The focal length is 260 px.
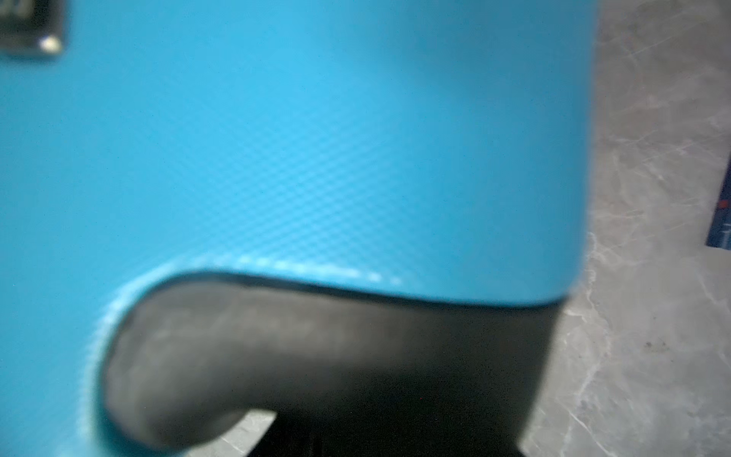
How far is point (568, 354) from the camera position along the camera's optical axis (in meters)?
0.235

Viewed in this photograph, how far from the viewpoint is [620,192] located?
218mm

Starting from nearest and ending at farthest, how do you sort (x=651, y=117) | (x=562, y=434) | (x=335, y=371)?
(x=335, y=371) → (x=651, y=117) → (x=562, y=434)

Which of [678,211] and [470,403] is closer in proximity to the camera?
[470,403]

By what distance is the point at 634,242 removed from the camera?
220 millimetres

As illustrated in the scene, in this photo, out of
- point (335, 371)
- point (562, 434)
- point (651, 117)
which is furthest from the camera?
point (562, 434)

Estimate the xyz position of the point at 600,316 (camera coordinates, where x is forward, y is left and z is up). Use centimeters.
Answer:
(22.8, -19.8, -7.9)

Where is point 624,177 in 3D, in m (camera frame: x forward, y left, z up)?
(0.217, -0.208, 0.035)

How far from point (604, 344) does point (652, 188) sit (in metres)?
0.133

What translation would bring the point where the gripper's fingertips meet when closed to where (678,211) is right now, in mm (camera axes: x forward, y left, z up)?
(118, -251, 58)

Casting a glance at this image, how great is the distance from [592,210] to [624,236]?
34 mm

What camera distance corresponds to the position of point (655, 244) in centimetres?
21.7

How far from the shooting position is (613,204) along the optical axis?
22.0 cm

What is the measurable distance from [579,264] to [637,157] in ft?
0.313

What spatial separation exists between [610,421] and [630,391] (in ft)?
0.104

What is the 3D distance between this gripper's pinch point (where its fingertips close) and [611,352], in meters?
0.256

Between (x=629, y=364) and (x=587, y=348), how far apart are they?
0.037 metres

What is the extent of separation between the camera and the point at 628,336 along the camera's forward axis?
22.6 cm

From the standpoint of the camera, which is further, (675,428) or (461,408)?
(675,428)

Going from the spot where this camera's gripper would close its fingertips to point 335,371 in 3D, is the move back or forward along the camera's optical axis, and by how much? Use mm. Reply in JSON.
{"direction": "back", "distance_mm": 31}

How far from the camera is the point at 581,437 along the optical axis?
0.240 metres

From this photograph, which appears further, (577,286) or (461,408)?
(577,286)

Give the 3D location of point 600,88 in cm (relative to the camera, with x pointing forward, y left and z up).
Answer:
(21.4, -18.5, 10.4)

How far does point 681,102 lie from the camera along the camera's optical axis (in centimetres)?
20.6

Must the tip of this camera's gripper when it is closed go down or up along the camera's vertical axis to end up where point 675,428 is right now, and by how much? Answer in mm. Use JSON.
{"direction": "down", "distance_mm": 123}

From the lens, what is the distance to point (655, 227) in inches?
8.51

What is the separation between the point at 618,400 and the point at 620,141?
21.7cm
